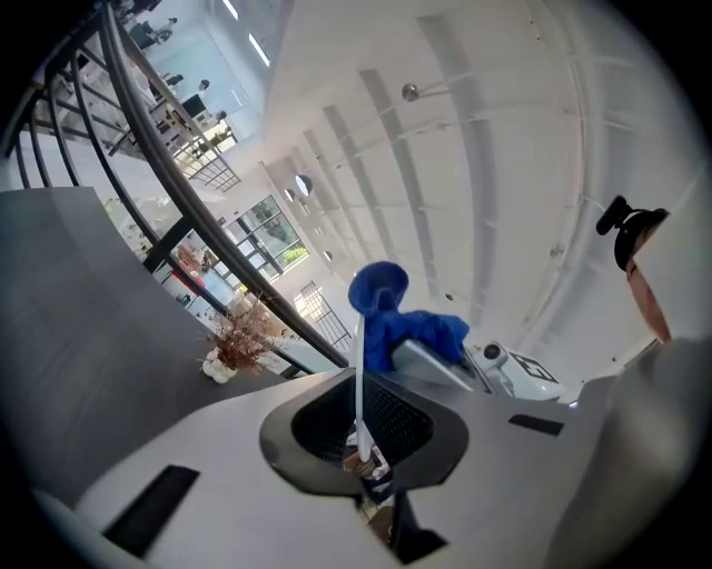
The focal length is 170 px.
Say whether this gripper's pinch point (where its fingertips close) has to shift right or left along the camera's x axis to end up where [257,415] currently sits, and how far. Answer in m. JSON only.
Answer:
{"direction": "left", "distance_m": 0.057}

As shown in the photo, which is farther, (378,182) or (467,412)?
(378,182)

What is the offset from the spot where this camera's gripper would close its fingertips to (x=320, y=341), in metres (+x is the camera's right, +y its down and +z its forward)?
(-0.211, 0.256, 0.820)

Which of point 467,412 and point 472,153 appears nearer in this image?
point 467,412

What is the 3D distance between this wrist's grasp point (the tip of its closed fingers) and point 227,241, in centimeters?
69.4

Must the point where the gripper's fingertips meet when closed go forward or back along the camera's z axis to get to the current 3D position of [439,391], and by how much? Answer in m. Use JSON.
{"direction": "back", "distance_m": 0.037}

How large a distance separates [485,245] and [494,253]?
217mm

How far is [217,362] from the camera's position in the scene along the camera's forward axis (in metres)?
0.382

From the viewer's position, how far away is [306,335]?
856 mm

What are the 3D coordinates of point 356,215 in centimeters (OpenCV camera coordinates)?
(1.1, -241.4, 523.1)

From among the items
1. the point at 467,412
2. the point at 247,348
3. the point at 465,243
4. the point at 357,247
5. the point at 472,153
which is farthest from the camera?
the point at 357,247

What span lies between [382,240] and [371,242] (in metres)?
0.643

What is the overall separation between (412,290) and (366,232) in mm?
2539

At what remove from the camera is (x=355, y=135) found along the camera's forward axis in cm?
303.0

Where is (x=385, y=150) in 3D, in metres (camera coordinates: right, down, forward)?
(0.601, -2.842, 2.846)

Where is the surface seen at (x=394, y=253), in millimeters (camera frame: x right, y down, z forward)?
(1212, -1095, 5181)

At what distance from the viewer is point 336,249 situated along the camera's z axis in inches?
304.79

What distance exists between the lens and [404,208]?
11.907ft

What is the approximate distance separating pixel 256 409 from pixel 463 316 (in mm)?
4987

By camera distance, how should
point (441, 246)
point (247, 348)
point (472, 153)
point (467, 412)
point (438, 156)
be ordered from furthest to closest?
point (441, 246)
point (438, 156)
point (472, 153)
point (247, 348)
point (467, 412)

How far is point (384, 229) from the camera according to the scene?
4732 millimetres

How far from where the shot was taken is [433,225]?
10.855ft

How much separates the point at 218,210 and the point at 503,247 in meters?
9.031

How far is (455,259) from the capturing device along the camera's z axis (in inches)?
130.82

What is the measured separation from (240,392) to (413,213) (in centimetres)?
386.3

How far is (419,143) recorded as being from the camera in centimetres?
225.6

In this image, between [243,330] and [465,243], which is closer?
[243,330]
